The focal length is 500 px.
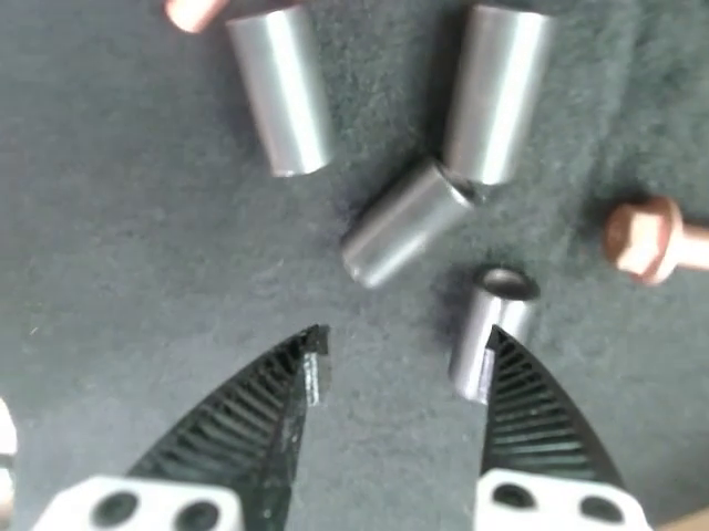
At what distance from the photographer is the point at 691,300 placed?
15.4cm

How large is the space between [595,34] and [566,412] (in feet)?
0.288

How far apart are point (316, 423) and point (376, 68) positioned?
13.2cm

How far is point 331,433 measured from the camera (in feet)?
0.646

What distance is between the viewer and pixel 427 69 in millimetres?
128

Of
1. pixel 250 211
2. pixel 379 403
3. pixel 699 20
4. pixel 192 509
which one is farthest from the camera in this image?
pixel 379 403

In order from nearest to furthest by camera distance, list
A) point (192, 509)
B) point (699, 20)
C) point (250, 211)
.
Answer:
point (192, 509)
point (699, 20)
point (250, 211)

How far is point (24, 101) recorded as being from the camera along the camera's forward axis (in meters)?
0.141

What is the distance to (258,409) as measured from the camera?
0.329ft

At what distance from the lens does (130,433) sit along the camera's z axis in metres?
0.207

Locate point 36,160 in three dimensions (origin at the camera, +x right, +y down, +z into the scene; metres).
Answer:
(-0.093, -0.029, 0.150)

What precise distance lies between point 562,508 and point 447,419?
11.5cm

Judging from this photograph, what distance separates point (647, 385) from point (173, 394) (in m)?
0.170

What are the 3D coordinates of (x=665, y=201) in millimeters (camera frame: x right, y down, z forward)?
(84, -15, 134)

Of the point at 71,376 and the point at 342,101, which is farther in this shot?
the point at 71,376

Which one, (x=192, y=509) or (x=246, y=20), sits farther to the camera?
(x=246, y=20)

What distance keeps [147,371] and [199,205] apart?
7.5 cm

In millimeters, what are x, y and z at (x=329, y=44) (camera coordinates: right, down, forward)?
(-5, -54, 127)

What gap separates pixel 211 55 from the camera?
131mm

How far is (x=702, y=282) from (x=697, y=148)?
0.043 meters

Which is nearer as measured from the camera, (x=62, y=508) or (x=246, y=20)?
(x=62, y=508)

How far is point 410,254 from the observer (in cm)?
14.3

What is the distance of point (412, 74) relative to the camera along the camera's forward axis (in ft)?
0.422
